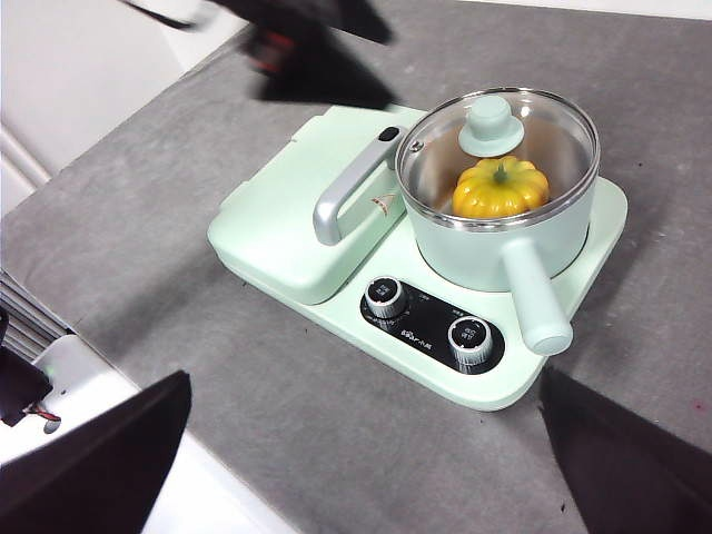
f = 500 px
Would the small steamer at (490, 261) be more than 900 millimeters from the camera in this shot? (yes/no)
No.
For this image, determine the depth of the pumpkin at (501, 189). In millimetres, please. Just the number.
423
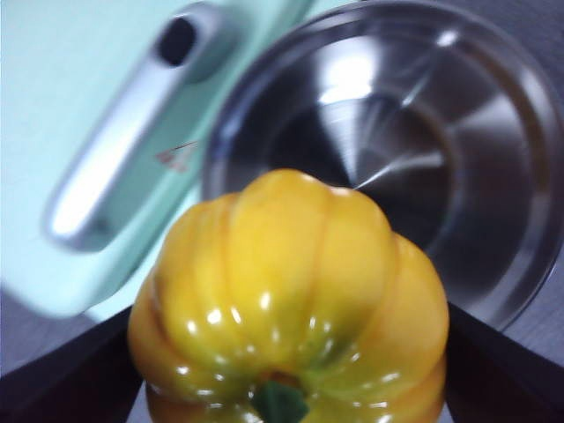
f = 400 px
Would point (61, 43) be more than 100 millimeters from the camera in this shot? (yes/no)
Yes.
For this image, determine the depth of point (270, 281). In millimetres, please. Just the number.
77
